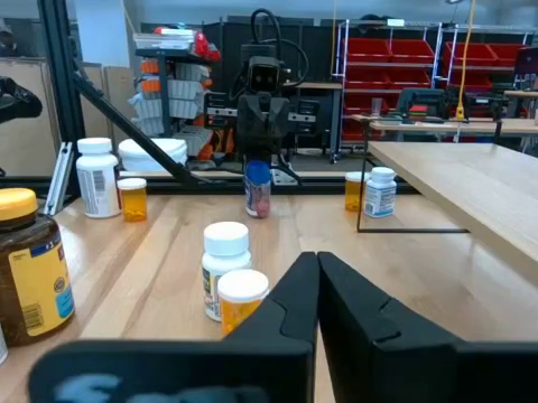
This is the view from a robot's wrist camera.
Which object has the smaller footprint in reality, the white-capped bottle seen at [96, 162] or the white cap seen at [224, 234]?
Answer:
The white cap
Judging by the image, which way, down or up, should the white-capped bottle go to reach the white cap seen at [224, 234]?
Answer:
Down
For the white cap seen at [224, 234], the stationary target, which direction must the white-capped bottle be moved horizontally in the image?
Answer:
Right
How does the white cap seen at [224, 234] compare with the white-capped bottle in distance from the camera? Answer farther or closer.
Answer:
Closer
